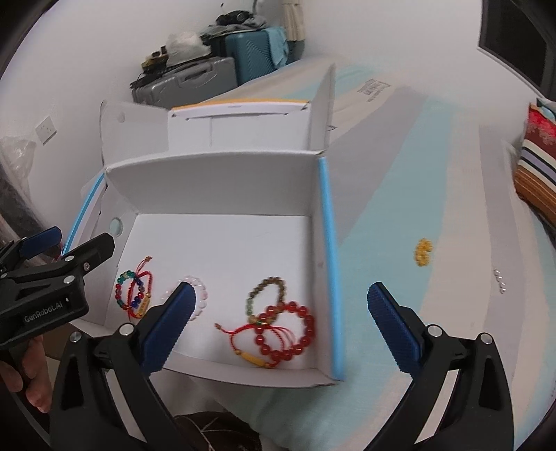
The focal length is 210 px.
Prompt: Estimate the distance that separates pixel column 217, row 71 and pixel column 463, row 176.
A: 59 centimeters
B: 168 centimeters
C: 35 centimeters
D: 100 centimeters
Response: D

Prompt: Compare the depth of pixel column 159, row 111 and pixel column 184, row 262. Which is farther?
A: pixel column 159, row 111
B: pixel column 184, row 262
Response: A

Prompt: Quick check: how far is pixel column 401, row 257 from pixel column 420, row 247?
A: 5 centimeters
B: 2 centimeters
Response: A

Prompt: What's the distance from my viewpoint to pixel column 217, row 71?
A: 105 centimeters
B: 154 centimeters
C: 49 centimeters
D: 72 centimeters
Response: D

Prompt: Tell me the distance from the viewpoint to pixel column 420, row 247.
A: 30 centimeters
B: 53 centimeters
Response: A

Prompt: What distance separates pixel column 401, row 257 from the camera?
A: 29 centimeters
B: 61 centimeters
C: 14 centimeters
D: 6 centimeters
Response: A

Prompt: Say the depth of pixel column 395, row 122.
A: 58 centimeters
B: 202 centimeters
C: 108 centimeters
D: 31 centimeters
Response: A

